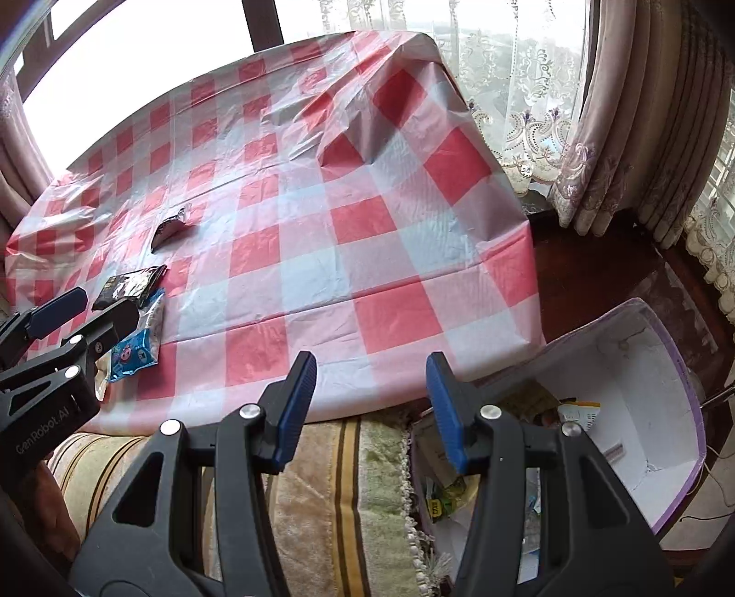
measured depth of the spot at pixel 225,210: 31.7 cm
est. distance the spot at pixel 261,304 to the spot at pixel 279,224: 9.8 cm
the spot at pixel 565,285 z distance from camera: 93.1 cm
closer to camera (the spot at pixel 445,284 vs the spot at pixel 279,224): The spot at pixel 445,284
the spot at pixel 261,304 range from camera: 22.6 cm
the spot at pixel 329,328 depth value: 20.7 cm
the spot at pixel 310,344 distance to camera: 20.1 cm
